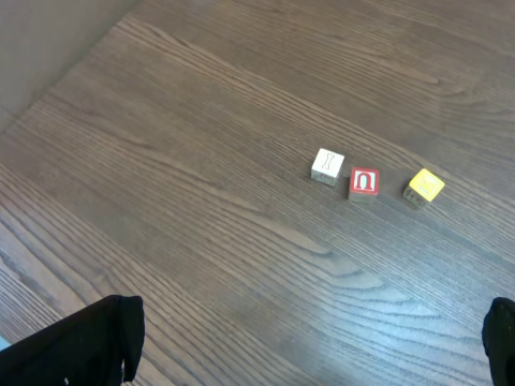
> A gripper heading camera-left to come level with the yellow block at <425, 183> halts here. Which error is this, stopped short or overshot?
Overshot.
> For an observer opposite the camera and looking at it, does the cream-white cube at <327, 164> appear to the left of the yellow block at <425, 183>?
No.
